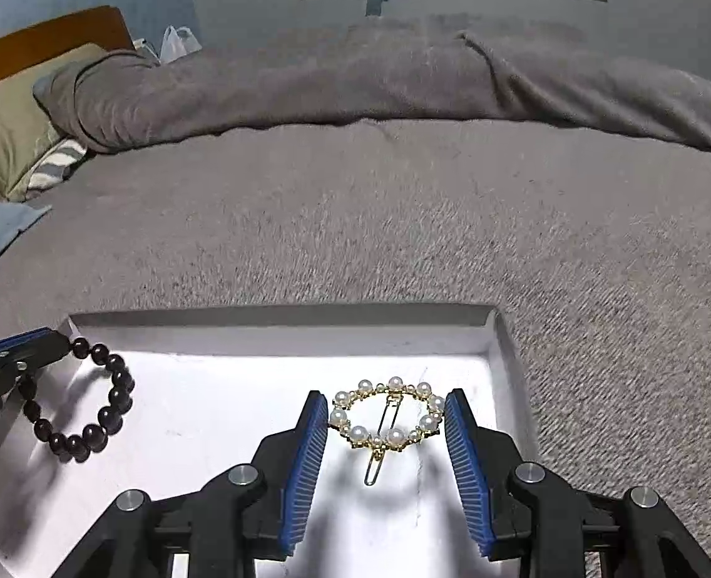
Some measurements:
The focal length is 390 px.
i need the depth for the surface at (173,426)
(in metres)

~0.186 metres

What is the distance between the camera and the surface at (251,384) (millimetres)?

~201 millimetres

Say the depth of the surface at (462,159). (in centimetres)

~38.6 centimetres

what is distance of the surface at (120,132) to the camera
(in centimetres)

~71.3 centimetres

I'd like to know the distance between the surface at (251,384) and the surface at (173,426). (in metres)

~0.052 metres

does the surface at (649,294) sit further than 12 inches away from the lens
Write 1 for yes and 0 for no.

0

